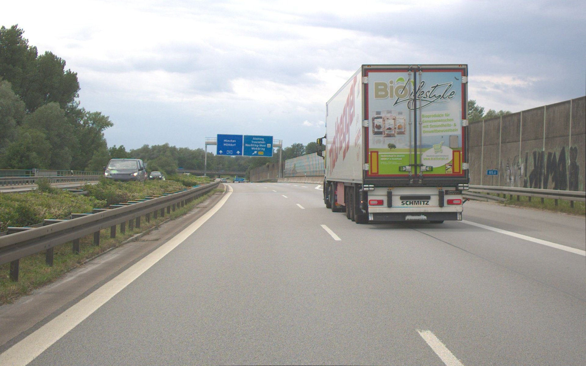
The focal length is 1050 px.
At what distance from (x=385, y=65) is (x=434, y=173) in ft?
9.06

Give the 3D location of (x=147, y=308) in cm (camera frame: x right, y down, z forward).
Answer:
(-154, 138, 1125)

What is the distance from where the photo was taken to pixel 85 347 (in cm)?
886

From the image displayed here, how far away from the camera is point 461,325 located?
10.0 meters

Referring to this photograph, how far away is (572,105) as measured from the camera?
4207 cm

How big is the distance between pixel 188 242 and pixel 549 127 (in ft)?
91.6

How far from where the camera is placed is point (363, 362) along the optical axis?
323 inches

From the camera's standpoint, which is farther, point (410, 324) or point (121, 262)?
point (121, 262)

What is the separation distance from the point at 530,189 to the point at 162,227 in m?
19.4

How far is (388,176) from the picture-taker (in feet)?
80.0

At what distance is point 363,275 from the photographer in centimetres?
1461

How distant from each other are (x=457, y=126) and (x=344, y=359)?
16698mm

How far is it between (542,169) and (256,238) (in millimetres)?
27115

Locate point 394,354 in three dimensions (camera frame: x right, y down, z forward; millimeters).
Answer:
(844, 1414, 8503)

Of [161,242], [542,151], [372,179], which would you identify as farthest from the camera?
[542,151]

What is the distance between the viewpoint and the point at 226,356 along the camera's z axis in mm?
8404

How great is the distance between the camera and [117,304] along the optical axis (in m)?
11.7

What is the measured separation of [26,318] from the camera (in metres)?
10.6

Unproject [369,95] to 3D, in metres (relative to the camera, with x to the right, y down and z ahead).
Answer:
(1.96, -2.10, 26.22)

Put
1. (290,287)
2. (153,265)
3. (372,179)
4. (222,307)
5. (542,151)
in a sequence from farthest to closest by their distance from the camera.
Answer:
(542,151)
(372,179)
(153,265)
(290,287)
(222,307)

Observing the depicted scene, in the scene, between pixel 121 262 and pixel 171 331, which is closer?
pixel 171 331

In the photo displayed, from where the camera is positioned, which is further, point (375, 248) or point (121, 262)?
point (375, 248)

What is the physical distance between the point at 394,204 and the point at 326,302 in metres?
12.9
